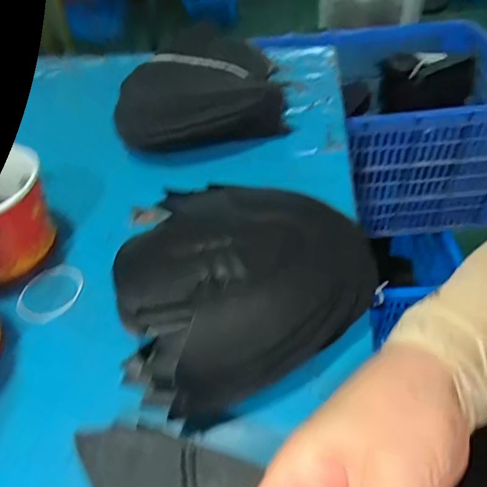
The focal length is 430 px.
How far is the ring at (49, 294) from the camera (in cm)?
38.5
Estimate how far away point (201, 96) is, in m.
0.506
